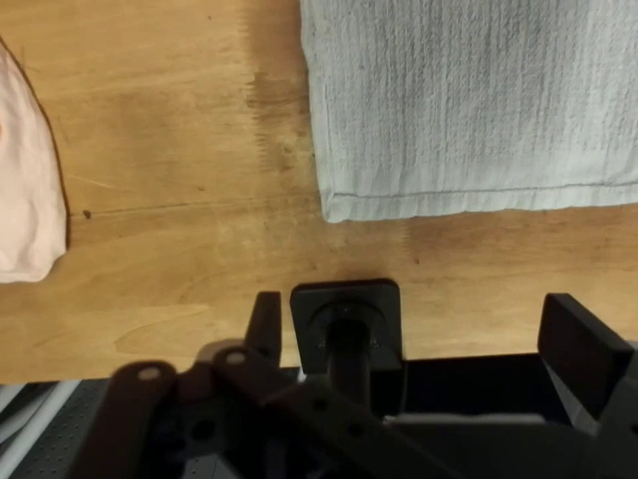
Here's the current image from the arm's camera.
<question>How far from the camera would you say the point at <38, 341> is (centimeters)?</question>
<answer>37.6</answer>
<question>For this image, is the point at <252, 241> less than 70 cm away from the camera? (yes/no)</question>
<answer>Yes.</answer>
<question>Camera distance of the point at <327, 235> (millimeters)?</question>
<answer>314</answer>
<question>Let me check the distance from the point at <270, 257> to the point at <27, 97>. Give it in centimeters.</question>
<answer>16.5</answer>
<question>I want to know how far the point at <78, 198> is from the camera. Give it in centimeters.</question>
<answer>30.6</answer>
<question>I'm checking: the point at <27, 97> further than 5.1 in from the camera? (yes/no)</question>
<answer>Yes.</answer>
